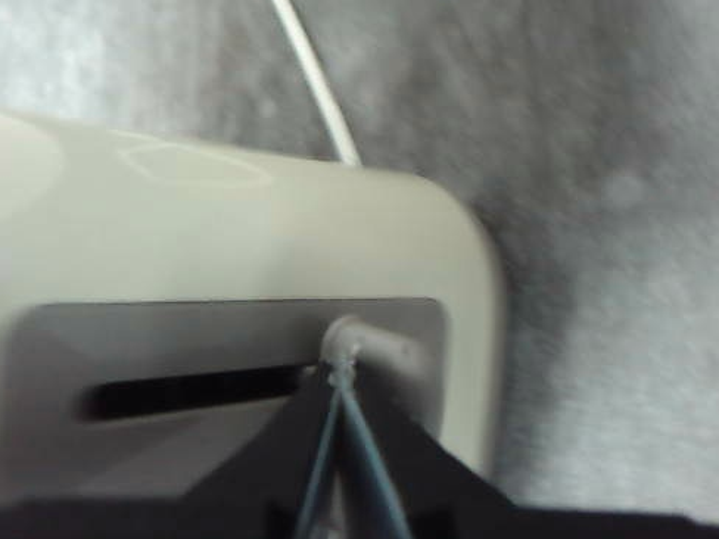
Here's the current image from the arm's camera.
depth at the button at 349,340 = 5.9 inches
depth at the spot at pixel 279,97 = 12.5 inches
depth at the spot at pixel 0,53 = 27.6 inches
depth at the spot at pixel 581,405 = 7.8 inches
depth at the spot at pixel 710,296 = 6.8 inches
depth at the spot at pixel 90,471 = 4.6 inches
